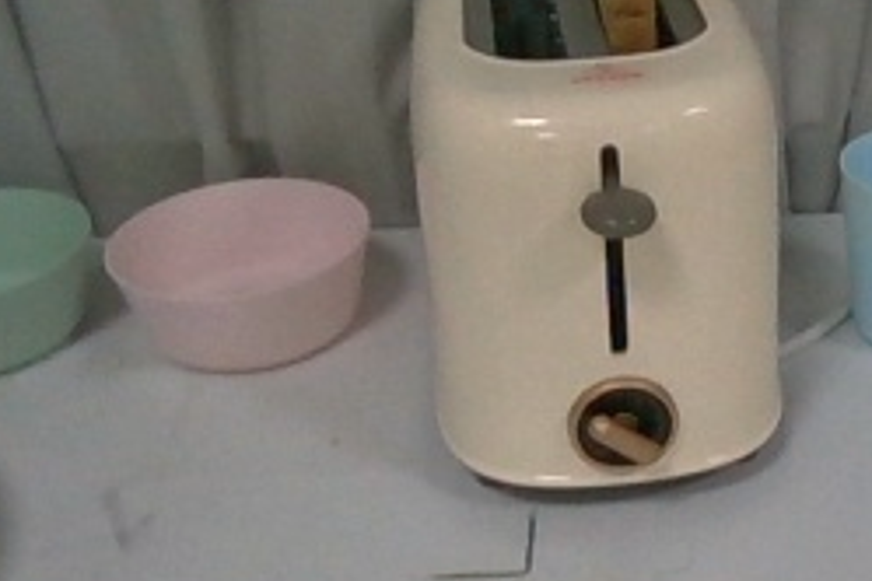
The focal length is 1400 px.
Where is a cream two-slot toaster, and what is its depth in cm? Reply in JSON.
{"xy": [597, 183], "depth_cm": 46.1}
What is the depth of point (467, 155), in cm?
46.3
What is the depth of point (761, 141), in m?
0.481
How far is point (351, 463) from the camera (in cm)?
55.4
